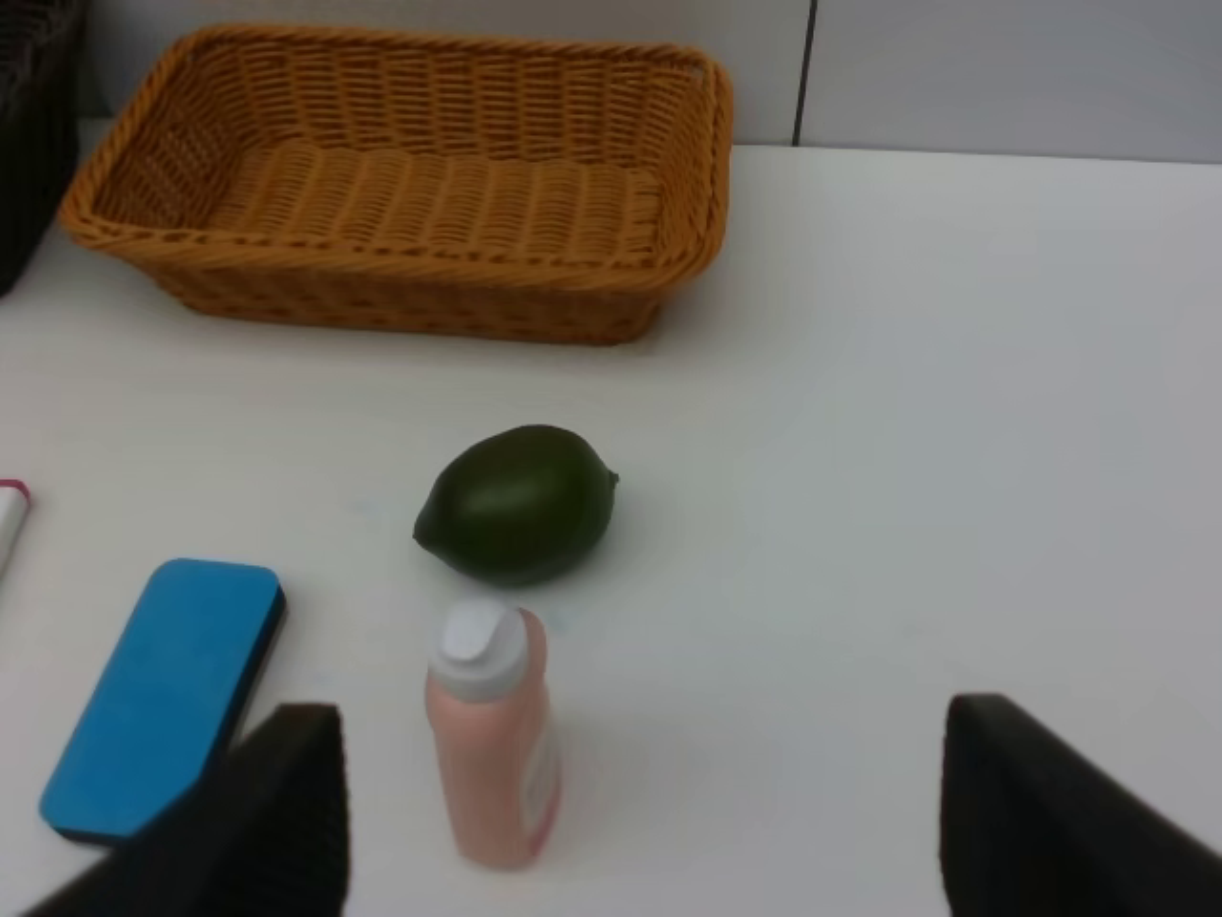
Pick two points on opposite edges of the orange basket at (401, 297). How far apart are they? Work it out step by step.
Actual size ≈ 29.1 cm
Edges: (81, 167), (728, 199)
Apparent size = √((728 − 81)² + (199 − 167)²) = 648 px
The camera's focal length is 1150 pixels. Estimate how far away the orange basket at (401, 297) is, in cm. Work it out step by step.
Depth = focal length × actual size / apparent size = 1150 × 29.1 / 648 = 51.6 cm
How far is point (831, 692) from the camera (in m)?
0.42
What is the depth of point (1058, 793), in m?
0.10
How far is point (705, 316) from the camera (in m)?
0.55
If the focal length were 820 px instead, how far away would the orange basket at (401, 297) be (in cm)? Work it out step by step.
Depth = focal length × actual size / apparent size = 820 × 29.1 / 648 = 36.8 cm
